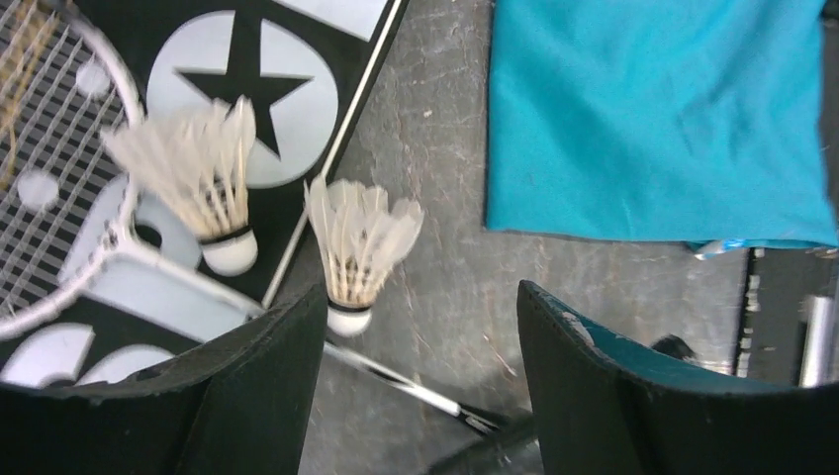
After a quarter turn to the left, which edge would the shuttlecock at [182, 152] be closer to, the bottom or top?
bottom
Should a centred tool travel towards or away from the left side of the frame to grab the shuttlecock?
towards
